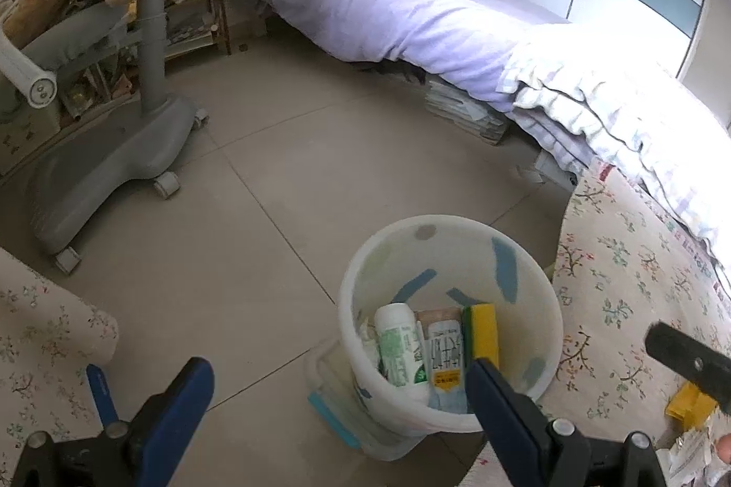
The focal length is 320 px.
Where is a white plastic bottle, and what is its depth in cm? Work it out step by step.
Position in the image: (399, 342)
Edges: (382, 359), (422, 351)
Size in pixels = √((422 − 382)² + (359 − 351)²) = 41 px
True size ≈ 3.7 cm
Depth = focal length × true size / size in pixels = 320 × 3.7 / 41 = 28.9 cm
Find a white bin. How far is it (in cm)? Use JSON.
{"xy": [431, 260], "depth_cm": 31.6}
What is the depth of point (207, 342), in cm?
51.1
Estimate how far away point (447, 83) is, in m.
0.766
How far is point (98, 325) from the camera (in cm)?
35.4
